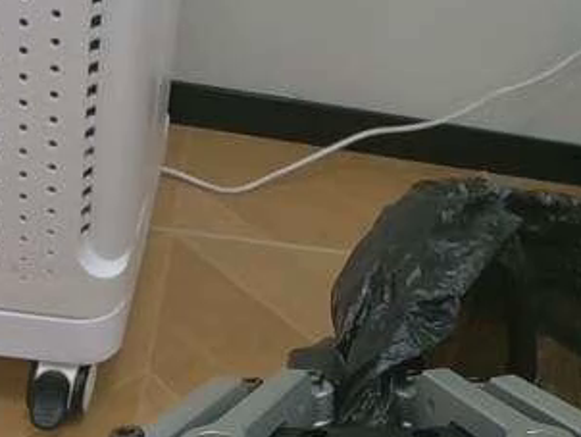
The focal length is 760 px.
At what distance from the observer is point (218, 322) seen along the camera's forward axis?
2.282 feet

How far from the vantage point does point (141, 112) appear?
0.481m

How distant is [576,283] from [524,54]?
73.7 centimetres

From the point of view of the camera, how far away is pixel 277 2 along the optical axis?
91.0 cm

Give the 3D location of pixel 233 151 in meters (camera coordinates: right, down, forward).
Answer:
(-0.071, -0.085, 0.958)

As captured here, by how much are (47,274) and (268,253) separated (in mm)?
325

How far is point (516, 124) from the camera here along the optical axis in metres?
1.005

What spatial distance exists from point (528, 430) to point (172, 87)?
859 mm

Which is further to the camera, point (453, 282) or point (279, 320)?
point (279, 320)

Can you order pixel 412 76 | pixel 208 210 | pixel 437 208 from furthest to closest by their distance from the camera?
pixel 412 76, pixel 208 210, pixel 437 208

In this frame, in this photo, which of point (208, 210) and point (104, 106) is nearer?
point (104, 106)

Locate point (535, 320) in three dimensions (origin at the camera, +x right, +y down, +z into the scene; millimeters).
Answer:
(92, 38, 283)

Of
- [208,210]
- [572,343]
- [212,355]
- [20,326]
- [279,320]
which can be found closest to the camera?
[572,343]

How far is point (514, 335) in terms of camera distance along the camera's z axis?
0.278 meters

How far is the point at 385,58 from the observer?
95.1 cm

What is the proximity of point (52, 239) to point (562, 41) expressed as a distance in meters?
0.713

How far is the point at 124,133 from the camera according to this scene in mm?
467

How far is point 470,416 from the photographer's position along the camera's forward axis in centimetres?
16.6

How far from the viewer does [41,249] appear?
490 mm

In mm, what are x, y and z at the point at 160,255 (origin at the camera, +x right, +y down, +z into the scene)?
(-128, 36, 760)

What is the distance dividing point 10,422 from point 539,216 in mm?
444

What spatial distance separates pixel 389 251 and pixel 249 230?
0.582 metres

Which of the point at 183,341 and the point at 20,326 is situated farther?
the point at 183,341
